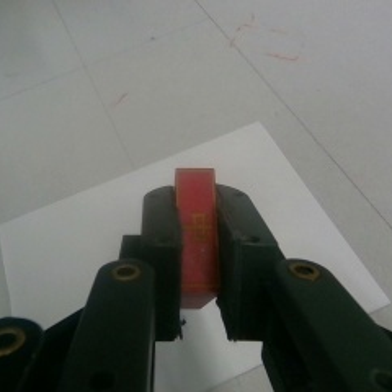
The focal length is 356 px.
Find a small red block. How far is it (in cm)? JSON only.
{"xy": [195, 237], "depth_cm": 9.2}
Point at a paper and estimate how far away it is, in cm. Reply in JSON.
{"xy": [63, 237], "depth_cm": 17.4}
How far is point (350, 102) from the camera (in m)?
0.193
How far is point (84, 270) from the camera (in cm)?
16.4
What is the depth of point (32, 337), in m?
0.058
